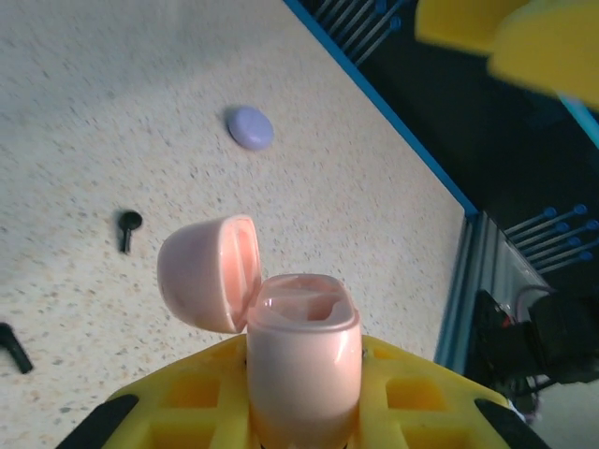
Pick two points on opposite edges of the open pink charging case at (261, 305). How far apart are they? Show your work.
Actual size ≈ 5.2 cm
Opposite edges: (204, 222), (350, 432)
Size in pixels = sqrt((350 - 204)^2 + (432 - 222)^2) = 256 px
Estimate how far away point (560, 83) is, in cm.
10.2
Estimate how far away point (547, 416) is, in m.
0.51
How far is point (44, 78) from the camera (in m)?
0.28
